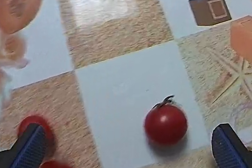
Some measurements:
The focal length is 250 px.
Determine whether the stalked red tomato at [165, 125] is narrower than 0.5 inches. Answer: no
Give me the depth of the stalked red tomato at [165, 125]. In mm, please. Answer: Approximately 120 millimetres.
